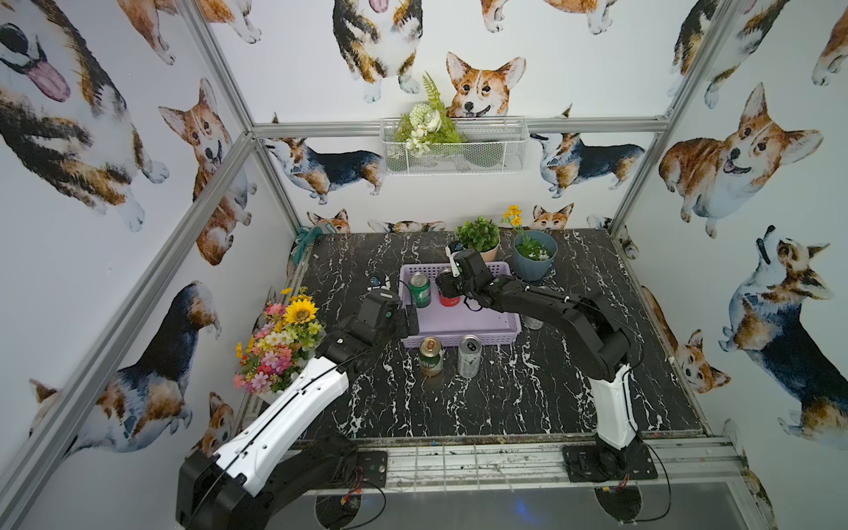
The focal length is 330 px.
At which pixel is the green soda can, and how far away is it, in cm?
(420, 285), 95.8 cm
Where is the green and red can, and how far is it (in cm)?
(430, 354), 82.4 cm
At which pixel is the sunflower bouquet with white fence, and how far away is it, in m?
(288, 336), 0.779 m
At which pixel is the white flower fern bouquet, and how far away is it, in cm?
(426, 124), 79.6 cm
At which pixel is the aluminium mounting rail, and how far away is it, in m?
(414, 467), 0.764 m
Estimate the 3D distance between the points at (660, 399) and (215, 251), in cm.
117.8
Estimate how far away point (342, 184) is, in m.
1.11
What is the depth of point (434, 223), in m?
1.25
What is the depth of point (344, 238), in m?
1.24
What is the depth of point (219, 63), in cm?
79.2
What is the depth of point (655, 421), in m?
0.82
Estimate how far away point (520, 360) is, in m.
0.93
